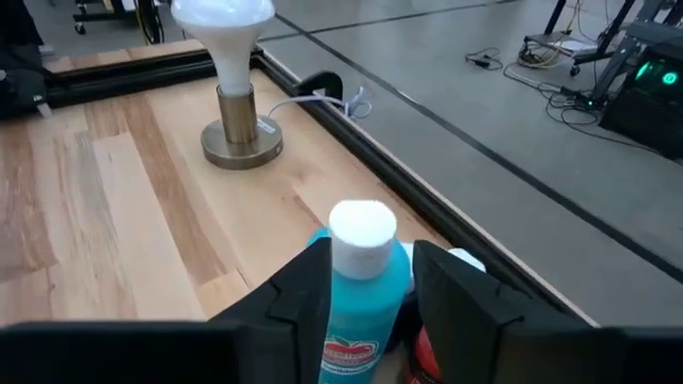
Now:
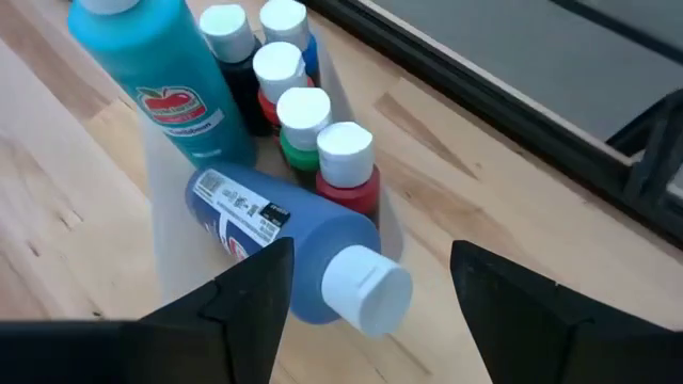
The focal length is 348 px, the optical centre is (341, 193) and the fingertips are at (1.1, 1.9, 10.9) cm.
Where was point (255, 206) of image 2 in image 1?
out of view
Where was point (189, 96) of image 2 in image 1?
[371, 348]
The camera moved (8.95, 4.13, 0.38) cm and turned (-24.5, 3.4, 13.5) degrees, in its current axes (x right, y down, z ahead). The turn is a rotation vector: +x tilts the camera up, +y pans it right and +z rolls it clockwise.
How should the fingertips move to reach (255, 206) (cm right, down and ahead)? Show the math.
In image 1: out of view, so can't triangulate
Depth by eye ≈ 16.1 cm
Right of the camera = (x - centre x) * depth / focal length = (255 - 341) * 16.1 / 348 = -4.0 cm
Down from the camera = (y - centre y) * depth / focal length = (206 - 193) * 16.1 / 348 = 0.6 cm
From the fingertips = (right, down, depth) - fingertips = (-4.0, 0.6, 16.1) - (1.1, 1.9, 10.9) = (-5.1, -1.3, 5.2) cm
Between the fingers? no
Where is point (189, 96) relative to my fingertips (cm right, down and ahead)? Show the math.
In image 1: (371, 348)
Lens distortion: small
With the camera's turn undone = (371, 348) rotated by (24.5, -3.4, -13.5) degrees = (364, 183)
Parallax in x = 364 - 189 = 175 px
Pixels from centre = 364 - 341 = 23 px
Depth = (focal length * move right - pixels from centre * move ahead) / parallax = (348 * 8.95 - 23 * 0.38) / 175 = (3114.6 - 8.74) / 175 = 3105.86 / 175 = 17.7 cm
Right of the camera = (x - centre x) * depth / focal length = (189 - 341) * 17.7 / 348 = -7.7 cm
Down from the camera = (y - centre y) * depth / focal length = (96 - 193) * 17.7 / 348 = -4.9 cm
From the fingertips = (right, down, depth) - fingertips = (-7.7, -4.9, 17.7) - (1.1, 1.9, 10.9) = (-8.8, -6.8, 6.8) cm
Between the fingers? no
